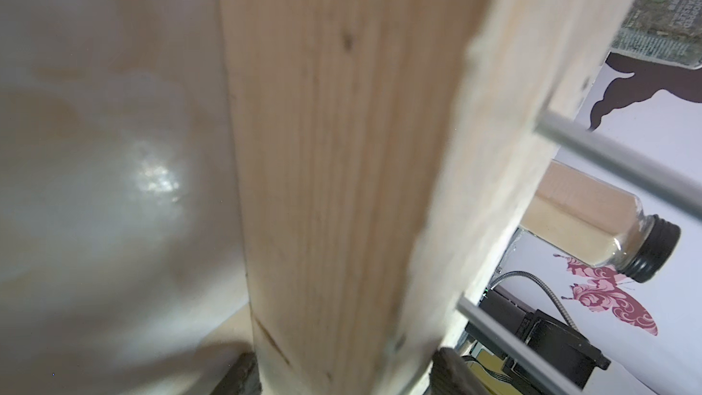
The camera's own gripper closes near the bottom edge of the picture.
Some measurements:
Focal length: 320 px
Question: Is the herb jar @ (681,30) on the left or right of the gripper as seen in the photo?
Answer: right

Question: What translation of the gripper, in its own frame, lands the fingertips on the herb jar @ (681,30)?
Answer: right 12.5 inches, up 3.0 inches and forward 10.5 inches

